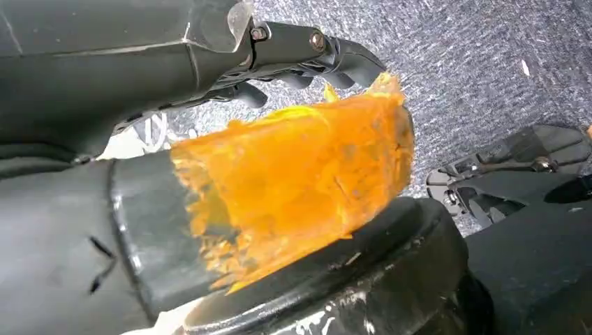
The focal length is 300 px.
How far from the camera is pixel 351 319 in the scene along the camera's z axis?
0.214ft

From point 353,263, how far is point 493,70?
590mm

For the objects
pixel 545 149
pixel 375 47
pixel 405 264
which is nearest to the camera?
pixel 405 264

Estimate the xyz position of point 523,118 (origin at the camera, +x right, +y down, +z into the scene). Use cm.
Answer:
(38.3, -8.5, 50.3)

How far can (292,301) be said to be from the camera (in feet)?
0.228

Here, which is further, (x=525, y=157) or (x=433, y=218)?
(x=525, y=157)

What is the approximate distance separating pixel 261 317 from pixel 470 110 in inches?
23.60

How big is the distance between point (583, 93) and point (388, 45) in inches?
12.94

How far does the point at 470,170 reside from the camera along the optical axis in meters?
0.538

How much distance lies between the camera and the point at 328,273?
72mm

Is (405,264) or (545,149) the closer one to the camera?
(405,264)

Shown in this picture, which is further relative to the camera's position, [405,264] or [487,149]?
[487,149]

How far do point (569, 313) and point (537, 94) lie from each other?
541mm

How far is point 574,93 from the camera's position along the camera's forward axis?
18.11 inches

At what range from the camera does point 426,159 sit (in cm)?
61.1

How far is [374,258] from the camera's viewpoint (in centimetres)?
7.3

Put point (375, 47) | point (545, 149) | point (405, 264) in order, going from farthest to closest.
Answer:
1. point (375, 47)
2. point (545, 149)
3. point (405, 264)

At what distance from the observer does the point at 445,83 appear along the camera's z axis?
570 mm

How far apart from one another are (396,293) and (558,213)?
134 millimetres

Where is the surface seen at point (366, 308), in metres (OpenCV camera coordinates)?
(0.016, 0.030, 0.066)

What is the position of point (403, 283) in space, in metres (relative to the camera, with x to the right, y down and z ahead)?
(0.025, 0.026, 0.070)

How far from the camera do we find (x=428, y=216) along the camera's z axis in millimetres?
87

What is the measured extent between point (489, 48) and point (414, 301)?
0.597 m
